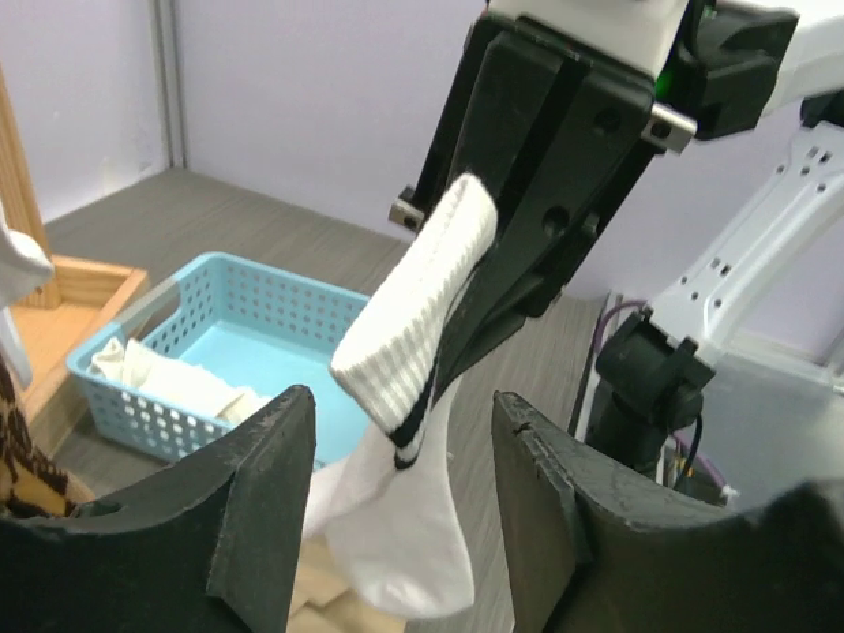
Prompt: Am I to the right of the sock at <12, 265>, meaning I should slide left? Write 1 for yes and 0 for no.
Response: 1

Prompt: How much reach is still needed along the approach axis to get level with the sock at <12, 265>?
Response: The sock at <12, 265> lies ahead of the gripper tips, along the gripper axis, by 134 mm.

